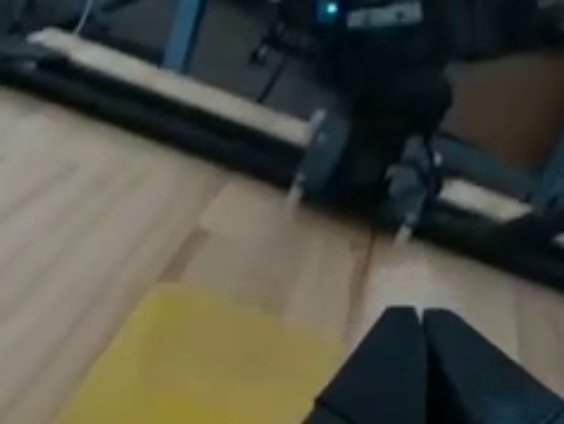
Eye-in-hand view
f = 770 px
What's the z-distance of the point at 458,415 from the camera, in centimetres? The depth is 8 cm.
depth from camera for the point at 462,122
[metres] That's 2.36 m.
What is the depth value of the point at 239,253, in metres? I'd say 0.61 m.
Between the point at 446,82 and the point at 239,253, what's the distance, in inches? Looks like 9 in.
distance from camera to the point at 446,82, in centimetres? It's about 67 cm away.
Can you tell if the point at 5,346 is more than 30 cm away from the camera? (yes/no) Yes
